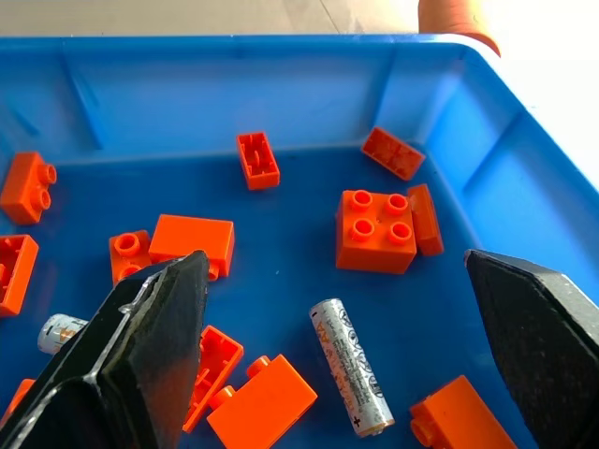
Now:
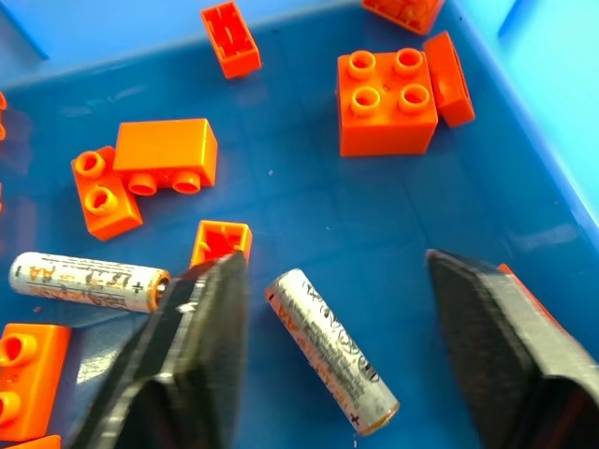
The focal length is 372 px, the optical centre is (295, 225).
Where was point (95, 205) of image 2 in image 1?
hidden
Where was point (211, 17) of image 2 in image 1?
[245, 141]
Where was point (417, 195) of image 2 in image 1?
[396, 309]
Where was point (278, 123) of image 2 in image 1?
[287, 233]
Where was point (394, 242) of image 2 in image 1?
[375, 346]
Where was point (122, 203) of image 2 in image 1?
hidden
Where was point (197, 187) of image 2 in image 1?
[215, 276]
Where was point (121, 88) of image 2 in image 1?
[159, 182]
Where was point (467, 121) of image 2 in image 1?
[437, 253]
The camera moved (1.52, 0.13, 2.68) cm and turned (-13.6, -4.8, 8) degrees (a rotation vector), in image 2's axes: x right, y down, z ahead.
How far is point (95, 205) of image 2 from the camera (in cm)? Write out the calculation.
Match in image 1: hidden, so can't triangulate
Depth: about 12.6 cm
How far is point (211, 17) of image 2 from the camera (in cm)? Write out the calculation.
Match in image 1: (245, 141)
Lens distortion: small
Without the rotation = (245, 141) rotated by (13.6, 4.8, -8) degrees = (255, 49)
Shift in x = 255 - 211 = 44 px
Pixels from centre = 255 - 295 = -40 px
Depth = (focal length * move right - pixels from centre * move ahead) / shift = (372 * 1.52 - (-40) * 2.68) / 44 = (565.44 - (-107.2)) / 44 = 672.64 / 44 = 15.3 cm
